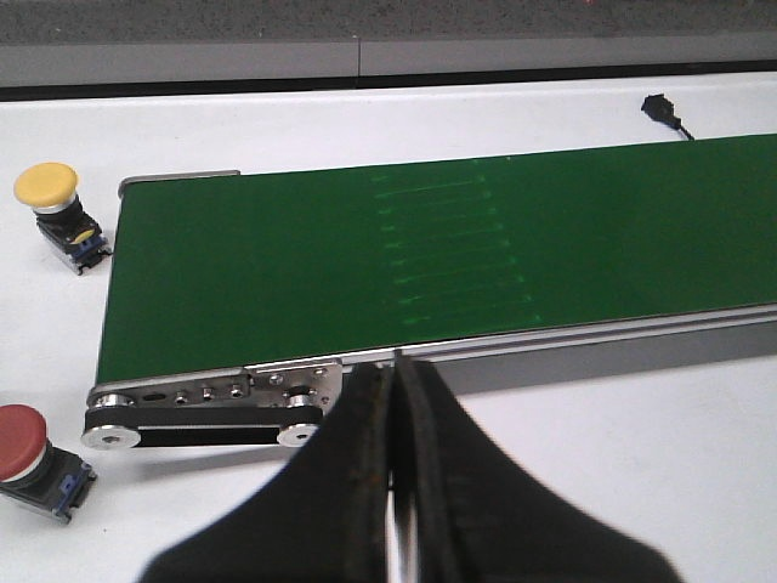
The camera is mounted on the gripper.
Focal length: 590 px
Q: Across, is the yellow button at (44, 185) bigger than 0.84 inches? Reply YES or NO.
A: YES
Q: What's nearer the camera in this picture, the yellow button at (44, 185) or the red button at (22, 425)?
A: the red button
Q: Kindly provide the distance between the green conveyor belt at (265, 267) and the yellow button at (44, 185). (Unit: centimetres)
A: 15.9 centimetres
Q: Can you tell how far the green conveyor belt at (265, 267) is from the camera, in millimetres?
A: 364 millimetres
